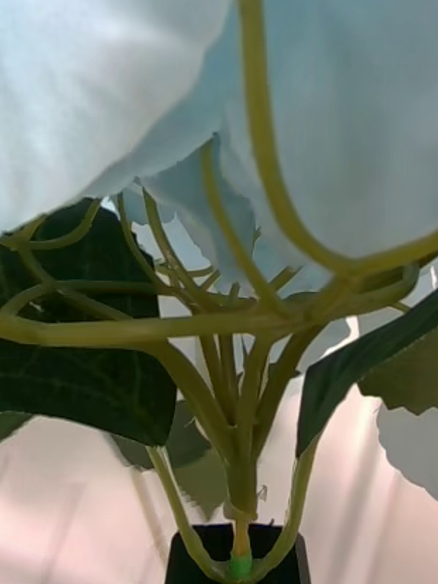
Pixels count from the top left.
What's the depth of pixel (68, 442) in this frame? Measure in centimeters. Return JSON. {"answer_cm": 36.2}
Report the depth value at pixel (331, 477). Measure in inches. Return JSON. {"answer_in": 13.6}
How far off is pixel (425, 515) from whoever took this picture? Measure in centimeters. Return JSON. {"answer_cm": 34.7}
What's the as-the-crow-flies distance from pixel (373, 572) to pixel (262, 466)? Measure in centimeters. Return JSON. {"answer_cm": 9.4}
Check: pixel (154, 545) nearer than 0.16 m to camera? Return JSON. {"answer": false}
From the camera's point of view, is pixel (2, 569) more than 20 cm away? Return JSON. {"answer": true}
